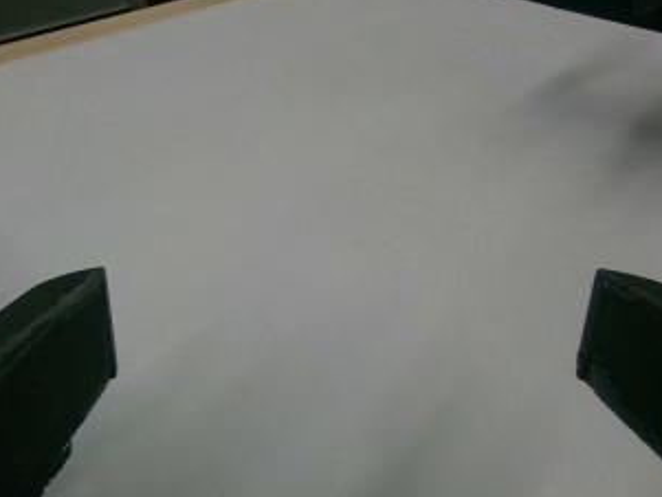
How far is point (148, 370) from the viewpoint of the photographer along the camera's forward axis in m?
0.19

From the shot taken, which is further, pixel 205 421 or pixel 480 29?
pixel 480 29

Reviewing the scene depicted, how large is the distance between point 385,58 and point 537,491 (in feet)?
1.17

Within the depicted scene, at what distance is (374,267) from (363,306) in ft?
0.09

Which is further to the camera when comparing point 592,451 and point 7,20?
point 7,20

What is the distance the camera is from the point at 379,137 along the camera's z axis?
32.6 centimetres

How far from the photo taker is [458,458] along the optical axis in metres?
0.17

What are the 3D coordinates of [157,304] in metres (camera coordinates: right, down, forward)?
(-0.078, 0.025, 0.210)

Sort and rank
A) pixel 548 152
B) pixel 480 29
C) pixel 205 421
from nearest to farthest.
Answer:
pixel 205 421
pixel 548 152
pixel 480 29

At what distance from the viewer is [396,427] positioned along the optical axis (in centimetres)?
17.8

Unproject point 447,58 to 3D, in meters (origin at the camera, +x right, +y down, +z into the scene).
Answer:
(0.102, -0.167, 0.426)

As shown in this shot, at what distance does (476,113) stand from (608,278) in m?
0.30

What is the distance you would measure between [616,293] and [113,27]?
53.8 centimetres

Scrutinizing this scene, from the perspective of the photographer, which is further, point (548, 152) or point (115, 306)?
point (548, 152)

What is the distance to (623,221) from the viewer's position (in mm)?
278

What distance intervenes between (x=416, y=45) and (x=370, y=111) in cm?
13.8

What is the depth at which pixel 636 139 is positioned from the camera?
0.34 meters

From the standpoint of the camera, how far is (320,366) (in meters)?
0.19

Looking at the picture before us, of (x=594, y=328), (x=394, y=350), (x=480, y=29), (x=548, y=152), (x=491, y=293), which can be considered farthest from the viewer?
(x=480, y=29)

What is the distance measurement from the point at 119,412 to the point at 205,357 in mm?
38

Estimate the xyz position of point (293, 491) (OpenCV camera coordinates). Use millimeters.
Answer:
(-13, 82, 158)

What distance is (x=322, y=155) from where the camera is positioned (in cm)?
30.5

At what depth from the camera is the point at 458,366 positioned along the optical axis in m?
0.20
